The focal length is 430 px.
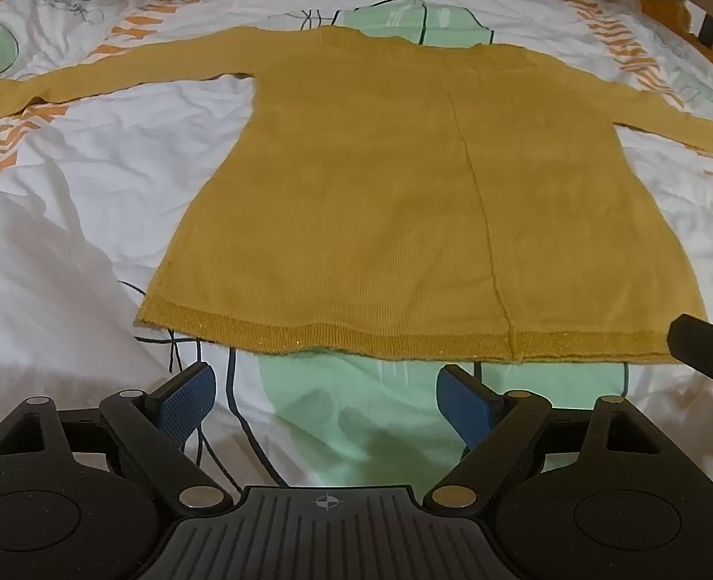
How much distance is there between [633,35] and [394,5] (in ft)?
1.674

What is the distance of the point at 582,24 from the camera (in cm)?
65.2

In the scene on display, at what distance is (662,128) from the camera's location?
421 mm

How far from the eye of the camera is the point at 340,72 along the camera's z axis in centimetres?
41.0

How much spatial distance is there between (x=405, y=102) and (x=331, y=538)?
393 millimetres

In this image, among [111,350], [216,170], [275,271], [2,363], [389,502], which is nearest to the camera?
[389,502]

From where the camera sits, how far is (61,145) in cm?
30.7

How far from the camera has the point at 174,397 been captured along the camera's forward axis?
10.2 centimetres

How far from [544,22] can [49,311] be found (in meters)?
0.861

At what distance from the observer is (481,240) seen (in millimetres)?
273

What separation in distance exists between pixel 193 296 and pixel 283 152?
146 millimetres

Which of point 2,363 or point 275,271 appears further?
point 275,271

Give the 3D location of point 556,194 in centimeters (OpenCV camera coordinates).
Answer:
(16.0, -7.4, 30.8)

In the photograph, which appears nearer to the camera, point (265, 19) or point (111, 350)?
point (111, 350)

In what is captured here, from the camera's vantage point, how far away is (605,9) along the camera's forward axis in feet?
2.322

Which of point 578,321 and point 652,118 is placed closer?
point 578,321

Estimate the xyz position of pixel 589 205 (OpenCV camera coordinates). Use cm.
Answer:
(18.8, -6.5, 30.1)

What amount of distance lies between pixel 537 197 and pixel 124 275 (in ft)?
0.975

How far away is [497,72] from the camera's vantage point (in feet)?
1.445

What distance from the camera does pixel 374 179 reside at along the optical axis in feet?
0.996

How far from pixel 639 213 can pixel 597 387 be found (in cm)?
17.6

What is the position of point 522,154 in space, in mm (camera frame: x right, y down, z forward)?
(146, -115, 339)

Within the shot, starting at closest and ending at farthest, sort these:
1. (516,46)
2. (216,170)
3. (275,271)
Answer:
1. (275,271)
2. (216,170)
3. (516,46)
